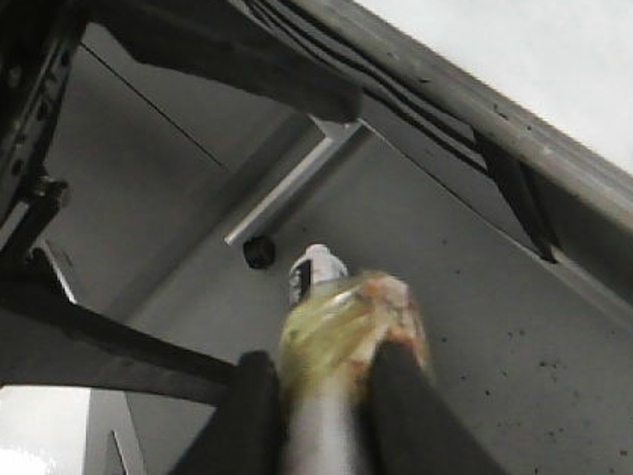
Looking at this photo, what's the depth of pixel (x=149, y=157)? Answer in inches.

Roughly 49.0 inches from the viewpoint.

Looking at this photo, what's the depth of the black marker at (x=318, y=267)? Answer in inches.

Roughly 5.9 inches from the viewpoint.

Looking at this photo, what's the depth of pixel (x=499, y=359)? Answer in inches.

Roughly 45.0 inches from the viewpoint.

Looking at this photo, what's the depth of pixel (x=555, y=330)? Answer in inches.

Roughly 44.1 inches from the viewpoint.

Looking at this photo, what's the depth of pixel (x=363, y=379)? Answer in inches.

Roughly 4.2 inches from the viewpoint.

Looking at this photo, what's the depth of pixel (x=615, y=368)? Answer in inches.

Roughly 41.7 inches from the viewpoint.

